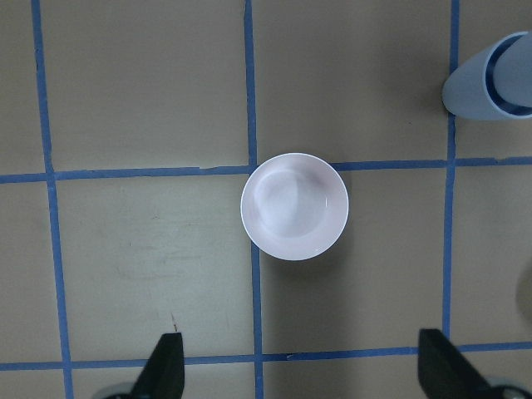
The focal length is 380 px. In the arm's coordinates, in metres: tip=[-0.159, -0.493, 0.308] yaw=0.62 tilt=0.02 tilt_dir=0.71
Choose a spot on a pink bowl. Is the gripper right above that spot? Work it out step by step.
Pink bowl: pixel (293, 206)
Spot straight below the gripper: (272, 221)
Error right in the picture ~ 0.026 m
Error up in the picture ~ 0.019 m
Picture right, in the arm's axes = (cos(yaw), sin(yaw)) = (cos(0.62), sin(0.62)) = (0.814, 0.581)
Picture up, in the arm's axes = (-sin(yaw), cos(yaw)) = (-0.581, 0.814)
Move = error right * picture right + error up * picture up = 0.026 * (0.814, 0.581) + 0.019 * (-0.581, 0.814) = (0.010, 0.031) m
New position = tip + move = (-0.159, -0.493) + (0.010, 0.031) = (-0.149, -0.462) m
Distance to move = sqrt(0.010**2 + 0.031**2) = 0.033 m
Lined up (within 0.02 m)? 0.033 >= 0.02, so no
